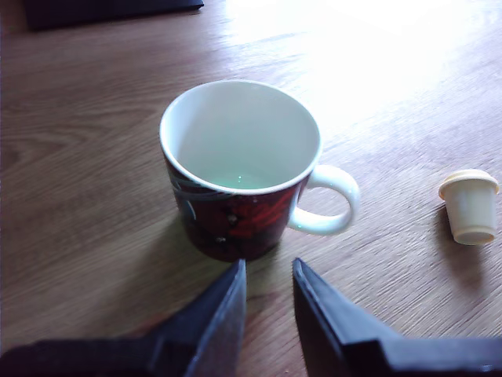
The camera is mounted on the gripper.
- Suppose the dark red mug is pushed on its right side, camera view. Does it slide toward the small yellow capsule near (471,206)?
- no
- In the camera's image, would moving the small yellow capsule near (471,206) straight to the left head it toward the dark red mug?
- yes
